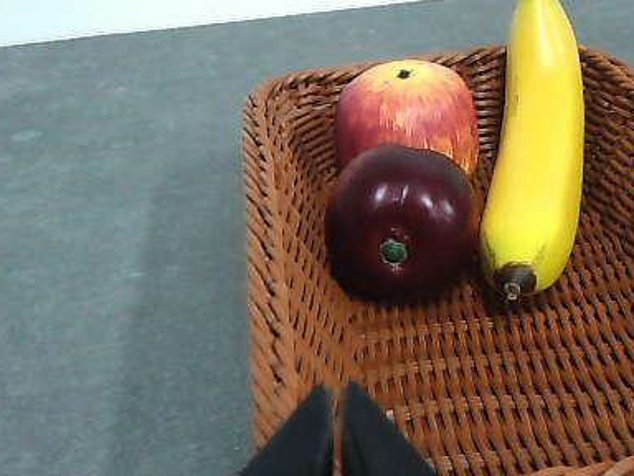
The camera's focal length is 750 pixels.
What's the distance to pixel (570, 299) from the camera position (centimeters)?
The depth is 30.9 centimeters.
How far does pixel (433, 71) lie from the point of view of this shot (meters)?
That's 0.350 meters.
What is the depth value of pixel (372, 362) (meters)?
It's about 0.288 meters away.
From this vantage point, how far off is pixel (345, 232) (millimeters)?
I'd say 296 millimeters.
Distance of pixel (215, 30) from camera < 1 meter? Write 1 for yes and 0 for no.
1
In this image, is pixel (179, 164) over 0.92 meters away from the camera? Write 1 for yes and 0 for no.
0
